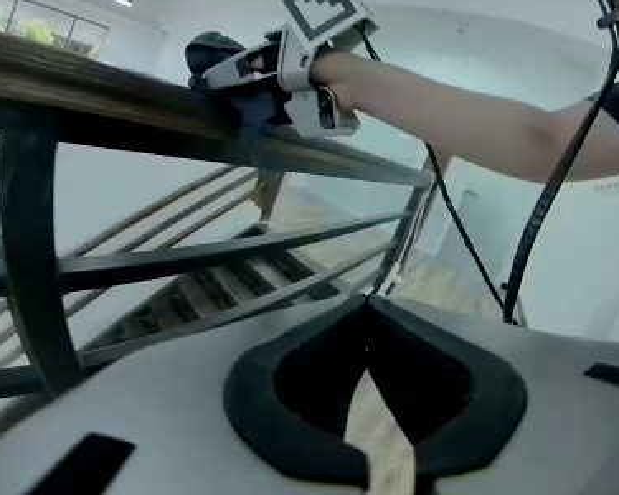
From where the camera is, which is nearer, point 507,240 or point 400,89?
point 400,89

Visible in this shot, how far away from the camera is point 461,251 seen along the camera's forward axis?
2.947 meters

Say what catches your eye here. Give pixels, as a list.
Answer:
- handrail [33,78]

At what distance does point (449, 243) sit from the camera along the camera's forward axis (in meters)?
3.024

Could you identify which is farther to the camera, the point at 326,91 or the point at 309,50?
the point at 326,91

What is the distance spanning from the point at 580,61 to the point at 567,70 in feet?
0.735

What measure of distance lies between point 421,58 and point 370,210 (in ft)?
7.934

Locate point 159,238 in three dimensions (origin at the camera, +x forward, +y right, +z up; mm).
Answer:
(1791, -1104, 23)

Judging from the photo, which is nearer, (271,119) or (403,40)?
(271,119)

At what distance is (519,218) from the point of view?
238.0cm

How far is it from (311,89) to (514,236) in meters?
3.368

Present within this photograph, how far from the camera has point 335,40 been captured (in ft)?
0.591

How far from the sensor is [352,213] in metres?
3.776

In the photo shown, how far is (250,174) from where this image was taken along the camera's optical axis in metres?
2.131

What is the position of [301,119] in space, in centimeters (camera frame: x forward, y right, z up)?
(23.1, -1.2, 12.8)

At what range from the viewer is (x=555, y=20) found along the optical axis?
22.24 inches

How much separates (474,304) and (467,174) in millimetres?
1652

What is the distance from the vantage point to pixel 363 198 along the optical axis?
11.853 ft
